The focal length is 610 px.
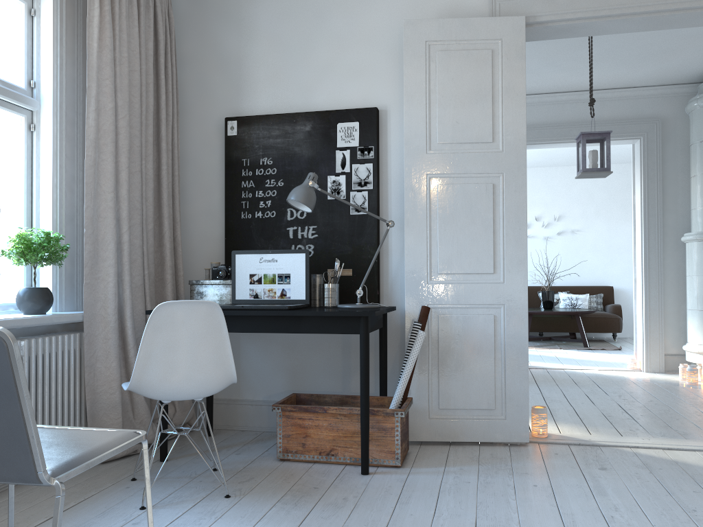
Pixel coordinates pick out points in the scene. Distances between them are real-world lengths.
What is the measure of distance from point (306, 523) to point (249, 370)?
159 cm

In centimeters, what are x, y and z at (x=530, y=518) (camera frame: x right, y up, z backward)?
(67, -92, -229)

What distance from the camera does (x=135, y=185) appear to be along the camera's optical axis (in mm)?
3275

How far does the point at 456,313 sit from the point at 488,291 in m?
0.21

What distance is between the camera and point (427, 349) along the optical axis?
3334mm

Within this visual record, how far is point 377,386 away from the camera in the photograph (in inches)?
140

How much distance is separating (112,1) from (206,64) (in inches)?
29.4

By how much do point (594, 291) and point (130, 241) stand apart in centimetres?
815

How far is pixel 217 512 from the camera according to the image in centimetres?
237

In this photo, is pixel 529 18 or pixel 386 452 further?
pixel 529 18

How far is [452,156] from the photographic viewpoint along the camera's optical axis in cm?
334

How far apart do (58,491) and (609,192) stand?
32.6 feet

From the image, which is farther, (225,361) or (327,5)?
(327,5)

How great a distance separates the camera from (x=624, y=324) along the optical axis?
979 centimetres

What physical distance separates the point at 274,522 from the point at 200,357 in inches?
27.7

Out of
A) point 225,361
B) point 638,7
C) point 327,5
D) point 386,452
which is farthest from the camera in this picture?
point 327,5

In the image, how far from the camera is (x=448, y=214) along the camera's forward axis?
11.0 feet

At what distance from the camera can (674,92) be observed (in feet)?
19.6

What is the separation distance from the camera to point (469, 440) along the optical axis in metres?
3.31

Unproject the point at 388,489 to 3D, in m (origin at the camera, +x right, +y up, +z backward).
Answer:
(0.16, -0.92, -2.62)

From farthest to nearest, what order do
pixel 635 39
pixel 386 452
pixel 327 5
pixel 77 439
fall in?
1. pixel 635 39
2. pixel 327 5
3. pixel 386 452
4. pixel 77 439

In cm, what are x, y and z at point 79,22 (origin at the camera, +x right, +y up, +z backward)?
(-143, 132, -319)

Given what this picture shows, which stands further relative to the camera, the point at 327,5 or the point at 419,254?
the point at 327,5
